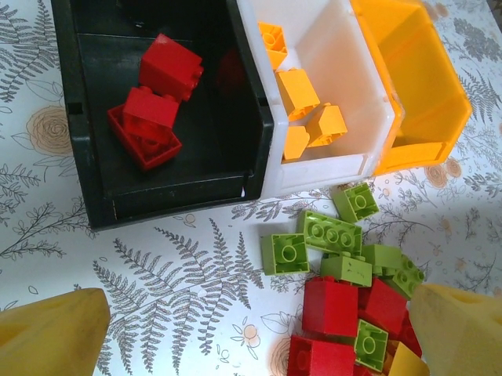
<question>Find which of the flat-sided red block at (330, 301) and the orange bin at (426, 94) lies farther from the camera.</question>
<answer>orange bin</answer>
<question>Find which of the white bin at (325, 39) and the red lego at (171, 70) lies farther from the camera.</question>
<answer>white bin</answer>
<question>How wide is the flat-sided red block at (330, 301) from the gripper's point of view (cm)?</question>
<answer>4.3</answer>
<question>how far is the white bin at (325, 39) from the flat-sided red block at (330, 301) in real life
Measure in cm.</question>
<answer>24.6</answer>
